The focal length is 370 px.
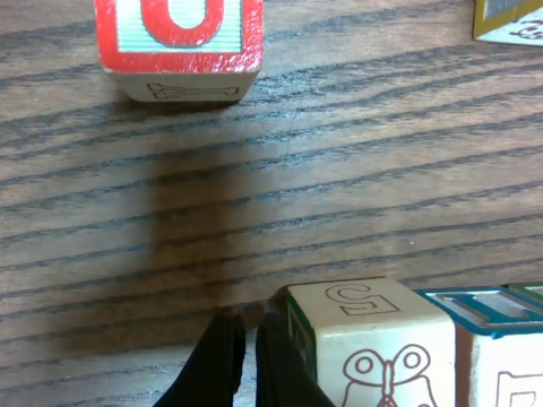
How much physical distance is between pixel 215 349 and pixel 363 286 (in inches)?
1.93

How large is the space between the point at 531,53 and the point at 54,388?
16.3 cm

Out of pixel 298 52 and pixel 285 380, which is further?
pixel 298 52

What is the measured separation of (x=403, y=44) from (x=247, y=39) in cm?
5.6

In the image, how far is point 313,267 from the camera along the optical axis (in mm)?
106

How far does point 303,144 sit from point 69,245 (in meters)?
0.069

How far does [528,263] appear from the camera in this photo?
0.383 feet

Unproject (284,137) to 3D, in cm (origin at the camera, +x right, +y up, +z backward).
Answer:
(0.3, 1.8, -10.0)

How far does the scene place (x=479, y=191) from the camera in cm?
11.2

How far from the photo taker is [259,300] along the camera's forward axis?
0.340ft

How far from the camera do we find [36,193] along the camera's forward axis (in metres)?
0.091

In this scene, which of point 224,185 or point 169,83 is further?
point 224,185

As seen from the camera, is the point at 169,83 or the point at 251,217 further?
the point at 251,217

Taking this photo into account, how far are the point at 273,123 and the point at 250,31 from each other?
34 mm

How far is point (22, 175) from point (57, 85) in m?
0.025

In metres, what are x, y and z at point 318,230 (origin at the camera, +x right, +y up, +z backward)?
(0.013, -0.007, -0.105)

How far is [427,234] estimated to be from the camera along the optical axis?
11.0 cm

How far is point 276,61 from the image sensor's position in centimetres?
9.8

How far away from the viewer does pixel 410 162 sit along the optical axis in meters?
0.107

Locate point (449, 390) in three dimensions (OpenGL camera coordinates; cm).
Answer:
(3.8, -4.0, -8.2)

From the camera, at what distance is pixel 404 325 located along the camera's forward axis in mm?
81
